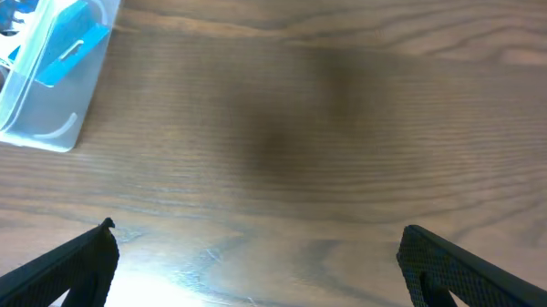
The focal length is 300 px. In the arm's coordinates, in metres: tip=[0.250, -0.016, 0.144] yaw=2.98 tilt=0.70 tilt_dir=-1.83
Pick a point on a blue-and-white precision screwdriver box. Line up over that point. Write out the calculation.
Blue-and-white precision screwdriver box: pixel (40, 23)
Going straight down, the gripper lands at: (240, 234)
Offset right in the image ≈ -0.124 m
Offset up in the image ≈ 0.122 m
Image right, in the arm's axes = (cos(yaw), sin(yaw)) = (cos(2.98), sin(2.98)) = (-0.987, 0.161)
Image up, in the arm's axes = (-sin(yaw), cos(yaw)) = (-0.161, -0.987)
Move = offset right · image right + offset up · image up = -0.124 · (-0.987, 0.161) + 0.122 · (-0.161, -0.987) = (0.103, -0.140) m
Target = tip + move = (0.250, -0.016) + (0.103, -0.140) = (0.353, -0.156) m
Distance to move = √(0.103² + (-0.140)²) = 0.174 m
Already lined up (within 0.02 m)? 0.174 ≥ 0.02, so no
